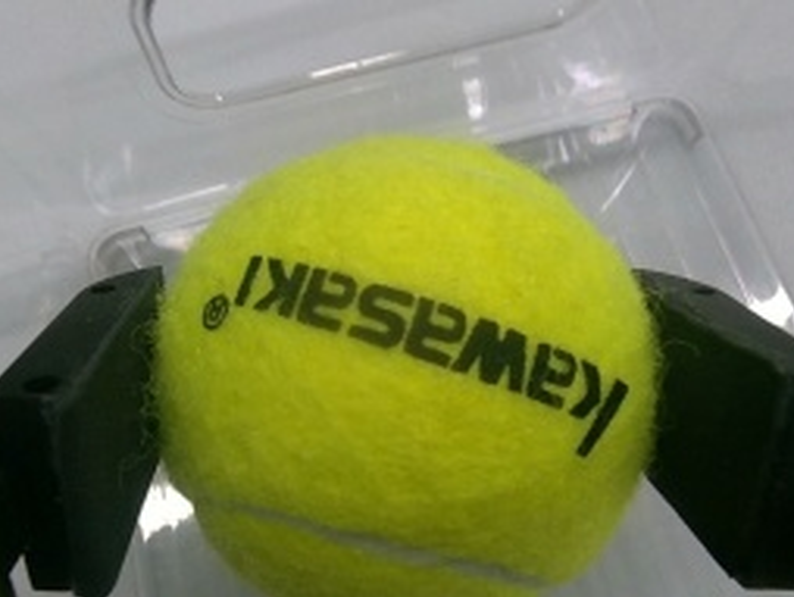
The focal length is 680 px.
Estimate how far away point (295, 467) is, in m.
0.078
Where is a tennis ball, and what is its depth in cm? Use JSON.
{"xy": [407, 351], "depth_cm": 7.6}
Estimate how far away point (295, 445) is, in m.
0.078
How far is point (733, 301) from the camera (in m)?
0.095
